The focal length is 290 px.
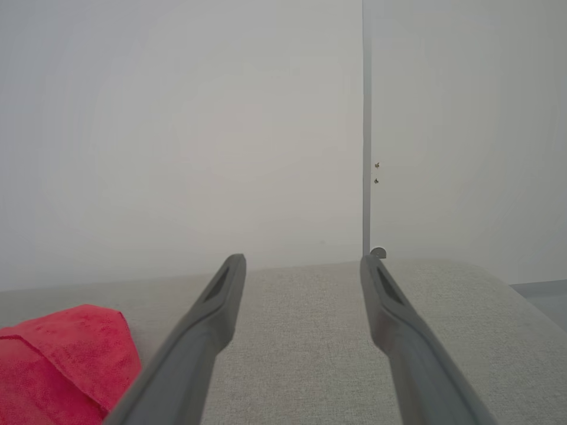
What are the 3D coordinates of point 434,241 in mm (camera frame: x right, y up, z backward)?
(380, -72, -716)

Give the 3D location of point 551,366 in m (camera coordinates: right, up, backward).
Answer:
(0.270, -0.156, -0.271)

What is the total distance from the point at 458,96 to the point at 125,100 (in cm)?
66.8

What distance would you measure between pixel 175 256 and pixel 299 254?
292 millimetres

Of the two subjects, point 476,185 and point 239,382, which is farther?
point 476,185

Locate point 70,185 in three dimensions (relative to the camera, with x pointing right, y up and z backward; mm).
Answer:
(-454, 57, -640)

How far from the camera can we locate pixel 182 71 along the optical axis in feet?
1.83

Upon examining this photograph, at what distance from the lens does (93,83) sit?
564mm

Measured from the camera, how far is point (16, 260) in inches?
27.90

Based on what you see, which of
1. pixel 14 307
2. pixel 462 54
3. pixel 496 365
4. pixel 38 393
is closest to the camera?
pixel 38 393

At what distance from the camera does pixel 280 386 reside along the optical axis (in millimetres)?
275

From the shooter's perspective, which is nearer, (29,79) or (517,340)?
(517,340)

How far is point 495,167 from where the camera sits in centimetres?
64.9

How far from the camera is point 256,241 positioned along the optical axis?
691 mm

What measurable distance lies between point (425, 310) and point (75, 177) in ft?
2.30

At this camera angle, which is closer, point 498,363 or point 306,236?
point 498,363

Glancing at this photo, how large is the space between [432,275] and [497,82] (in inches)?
17.52

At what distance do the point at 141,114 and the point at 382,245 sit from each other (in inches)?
24.01

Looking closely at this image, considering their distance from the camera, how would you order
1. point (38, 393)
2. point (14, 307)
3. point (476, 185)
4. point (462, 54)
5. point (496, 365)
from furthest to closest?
point (476, 185)
point (462, 54)
point (14, 307)
point (496, 365)
point (38, 393)

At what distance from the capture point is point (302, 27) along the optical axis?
53.1cm

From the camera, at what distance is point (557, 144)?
0.62 meters

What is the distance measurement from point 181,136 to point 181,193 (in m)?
0.12

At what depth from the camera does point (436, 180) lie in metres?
0.66
